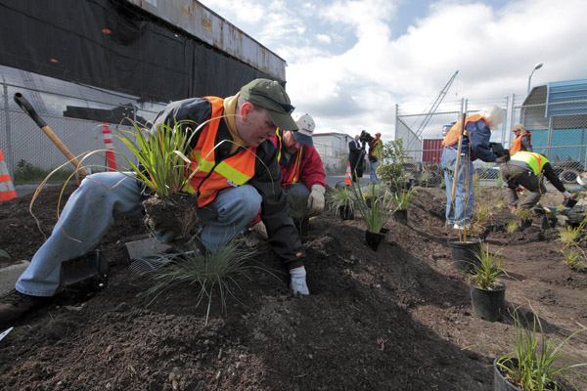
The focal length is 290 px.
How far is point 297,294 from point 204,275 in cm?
54

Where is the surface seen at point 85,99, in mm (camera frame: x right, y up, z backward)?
(-4480, 2077, -6254)

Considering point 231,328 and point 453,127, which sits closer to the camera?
point 231,328

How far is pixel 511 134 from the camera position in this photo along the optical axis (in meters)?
9.45

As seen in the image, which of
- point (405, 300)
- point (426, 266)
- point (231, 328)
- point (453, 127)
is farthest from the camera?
point (453, 127)

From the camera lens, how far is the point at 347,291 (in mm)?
1915

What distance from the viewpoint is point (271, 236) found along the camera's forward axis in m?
1.84

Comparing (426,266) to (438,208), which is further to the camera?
(438,208)

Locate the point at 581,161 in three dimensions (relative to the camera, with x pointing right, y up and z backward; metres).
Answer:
(9.18, 1.07, -9.24)

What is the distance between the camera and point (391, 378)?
4.25ft

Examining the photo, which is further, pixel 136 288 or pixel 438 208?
pixel 438 208

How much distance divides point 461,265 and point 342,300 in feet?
5.75

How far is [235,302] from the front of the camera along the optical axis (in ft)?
4.58

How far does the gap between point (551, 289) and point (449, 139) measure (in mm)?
2449

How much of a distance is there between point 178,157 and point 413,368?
152 centimetres

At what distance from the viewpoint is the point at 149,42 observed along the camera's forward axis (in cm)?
718

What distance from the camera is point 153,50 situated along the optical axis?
7309 millimetres

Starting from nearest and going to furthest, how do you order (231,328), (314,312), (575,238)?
1. (231,328)
2. (314,312)
3. (575,238)

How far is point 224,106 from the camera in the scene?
185cm

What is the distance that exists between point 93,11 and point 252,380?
7690 millimetres

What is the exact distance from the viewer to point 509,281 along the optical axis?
2.78 meters

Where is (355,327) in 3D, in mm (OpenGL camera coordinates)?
(324, -692, -1516)

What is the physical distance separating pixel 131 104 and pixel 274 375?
294 inches
